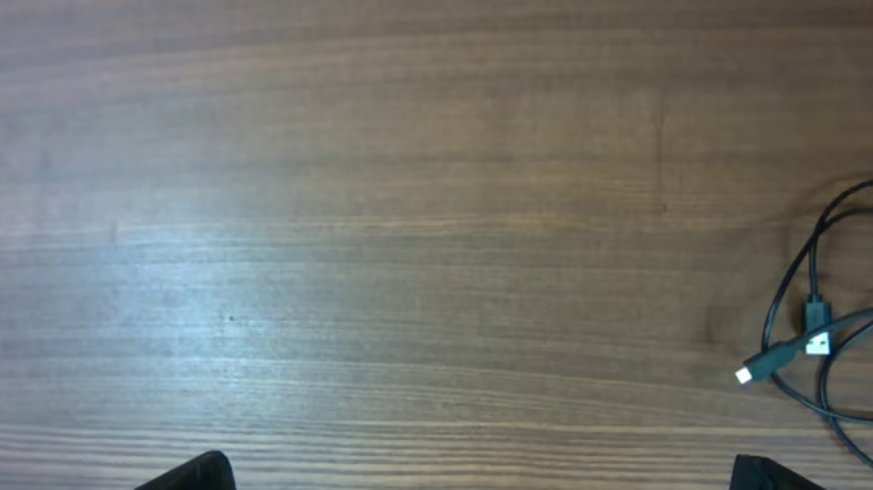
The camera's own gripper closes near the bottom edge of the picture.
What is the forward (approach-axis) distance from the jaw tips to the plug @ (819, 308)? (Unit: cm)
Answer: 20.0 centimeters ahead.
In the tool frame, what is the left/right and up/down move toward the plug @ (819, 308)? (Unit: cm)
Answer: In the gripper's frame, pointing the fingers straight at the plug @ (819, 308) calls for a shift of 19.1 centimeters right and 6.5 centimeters down.
